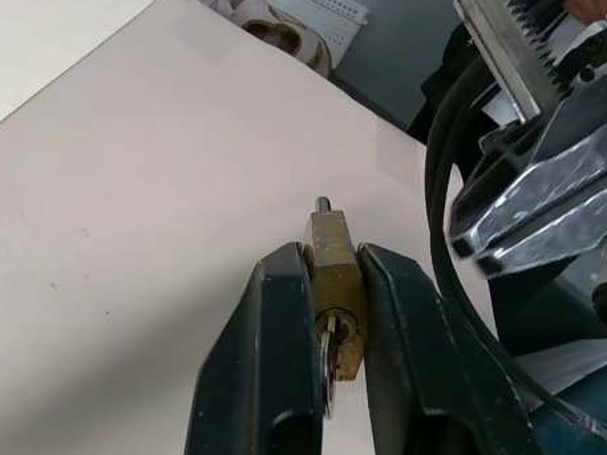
- The point at 282,329 — depth? Tell me briefly.
- Estimated at 7.1cm.
- Which one is less deep in the scene, the brass padlock @ 334,295 or the point at 55,275? Tell me briefly.
- The brass padlock @ 334,295 is closer.
- Which of the two, the point at 146,269 or the point at 478,3, is further from the camera? Tell me briefly.
- The point at 146,269, it's more distant.
- Looking at this photo, what's the depth of the point at 219,113? Tell me briefly.
- Approximately 41.3cm.
- Which of the point at 64,305 and the point at 203,211 is at the greater distance from the camera? Tell me briefly.
- The point at 203,211, by depth.
